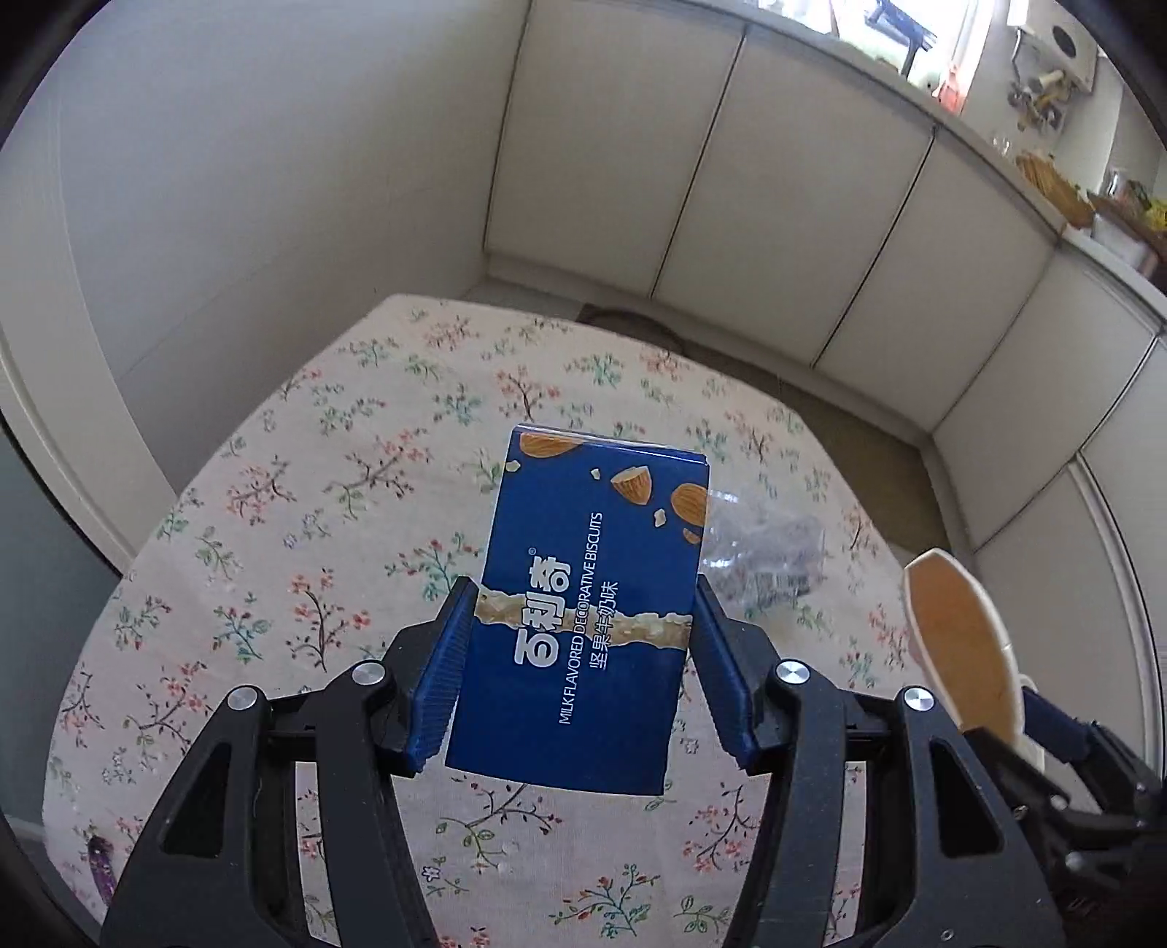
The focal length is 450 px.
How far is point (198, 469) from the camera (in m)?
0.357
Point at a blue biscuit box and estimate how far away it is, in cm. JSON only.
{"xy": [589, 577], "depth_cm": 10.7}
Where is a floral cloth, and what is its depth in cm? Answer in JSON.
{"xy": [334, 521], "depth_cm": 24.7}
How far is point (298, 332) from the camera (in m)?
0.462
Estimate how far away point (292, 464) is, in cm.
26.4
